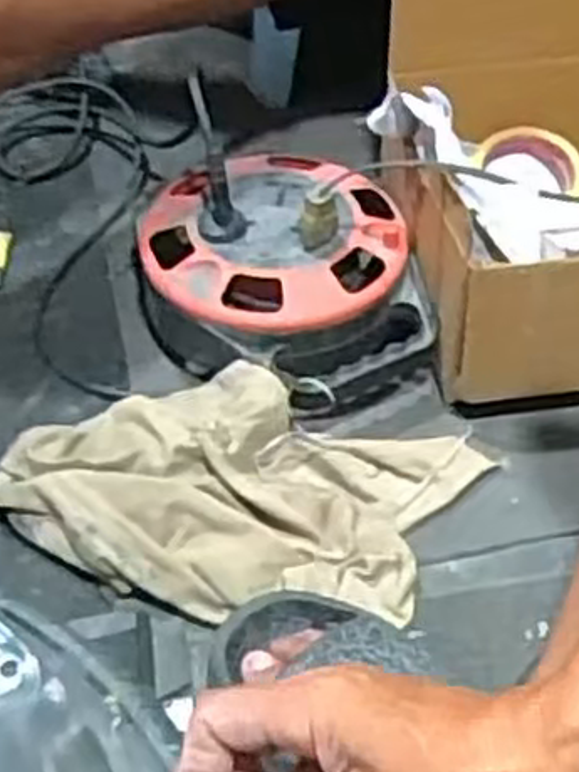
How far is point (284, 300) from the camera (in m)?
0.851
